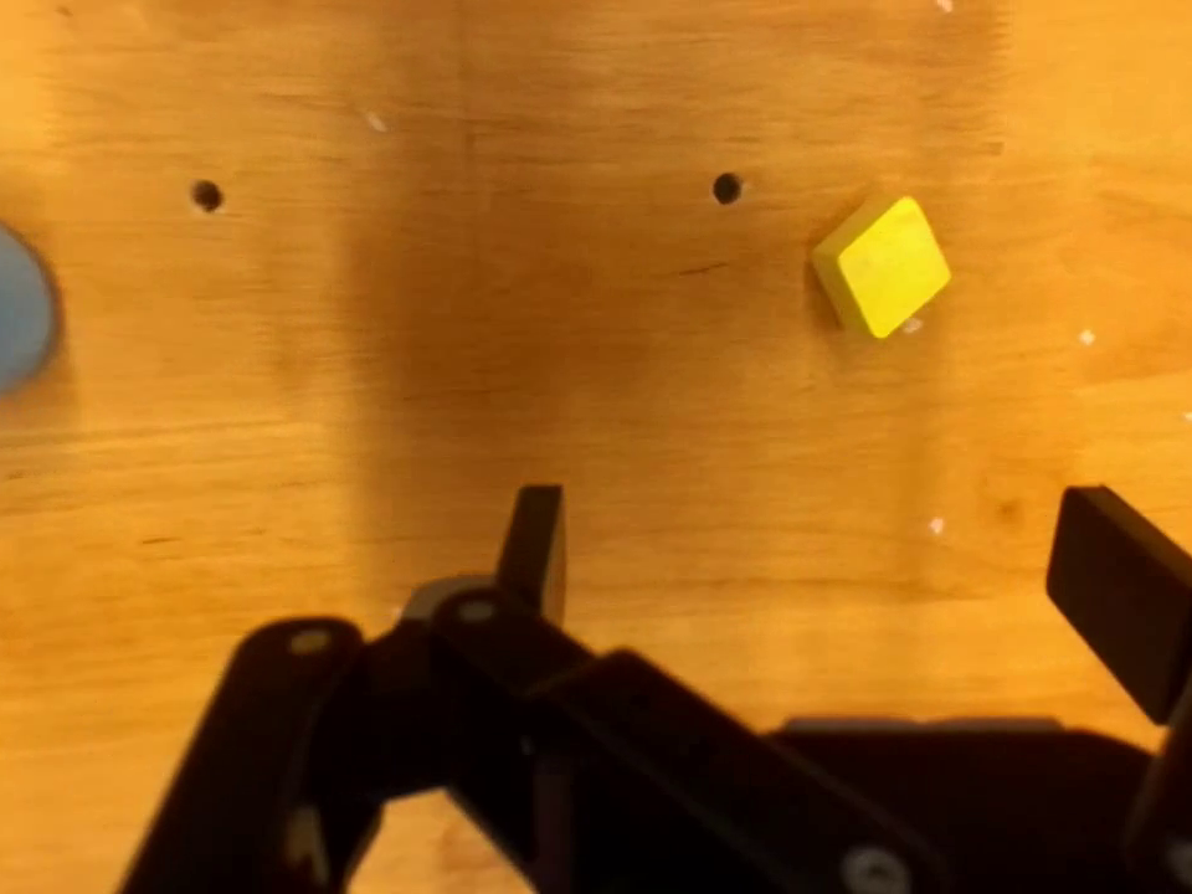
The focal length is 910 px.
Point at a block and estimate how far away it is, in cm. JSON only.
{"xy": [887, 268], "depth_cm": 27.0}
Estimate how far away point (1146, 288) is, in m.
0.31
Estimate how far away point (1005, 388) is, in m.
0.31
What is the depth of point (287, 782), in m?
0.08
